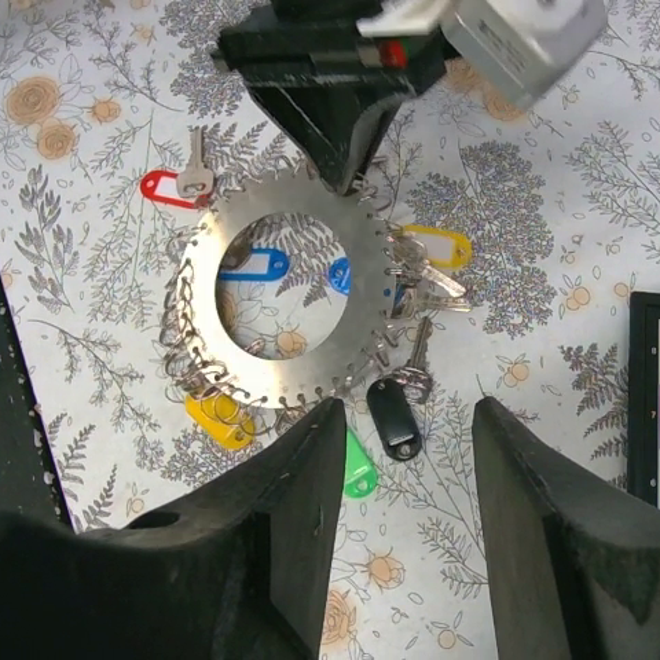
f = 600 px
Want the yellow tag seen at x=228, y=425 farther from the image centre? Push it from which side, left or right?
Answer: right
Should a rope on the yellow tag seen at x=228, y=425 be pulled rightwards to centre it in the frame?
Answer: yes
